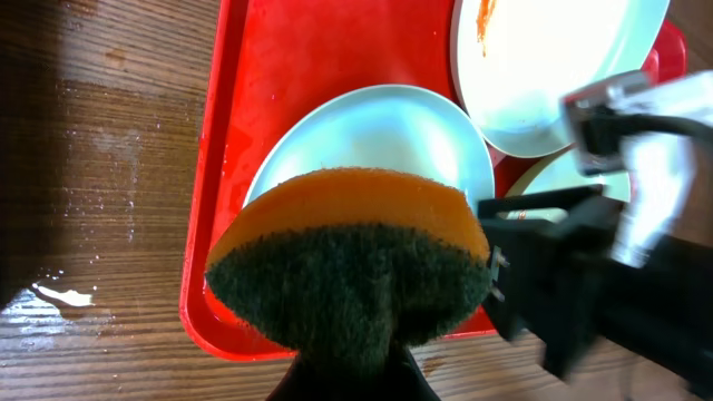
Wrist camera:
(1) Which is farther from the spot the photo was taken from, the point at (68, 82) or the point at (177, 365)? Answer in JSON.
Solution: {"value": "point at (177, 365)"}
(2) Range to the point at (172, 152)? (in cm) A rough figure will do. Answer in JSON.
Solution: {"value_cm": 18}
(3) Figure out the depth difference between the point at (40, 255) and the closer point at (668, 321)
(in cm) A rough figure will do. Answer in JSON.
Solution: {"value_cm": 3}
(4) 44 cm — is the point at (25, 313) closer than that to the camera? Answer in JSON.
Solution: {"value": true}
(5) What is the true 3D distance from the point at (40, 255) to the point at (68, 82)? (in cm) A rough figure will do. Answer in JSON.
Solution: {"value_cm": 8}
(6) Camera-to-point at (340, 54) range? (in cm) A rough figure will do. Answer in JSON.
Solution: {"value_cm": 20}
